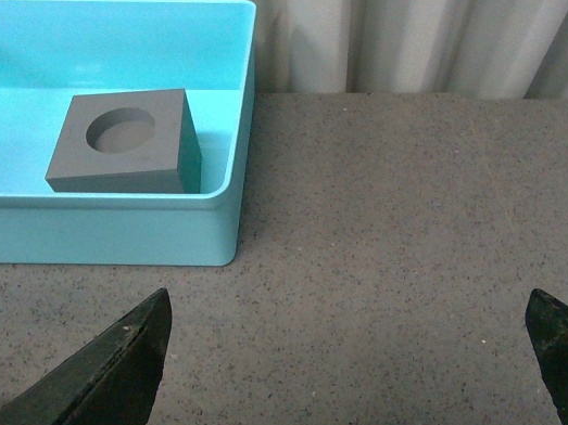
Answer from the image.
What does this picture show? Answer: A grey block with a round recess sits in a light blue open container on a speckled brownish-grey surface, with dark gripper fingers at the lower edges.
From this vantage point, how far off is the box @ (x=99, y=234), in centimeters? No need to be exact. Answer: 30 centimetres
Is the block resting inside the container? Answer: Yes, it is.
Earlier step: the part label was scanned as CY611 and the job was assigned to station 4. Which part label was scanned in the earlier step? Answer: CY611
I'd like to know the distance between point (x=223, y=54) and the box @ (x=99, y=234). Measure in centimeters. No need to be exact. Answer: 24 centimetres
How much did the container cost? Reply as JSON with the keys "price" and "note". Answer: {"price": null, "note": "can't tell from the photo"}
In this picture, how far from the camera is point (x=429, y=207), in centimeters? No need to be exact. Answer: 38 centimetres
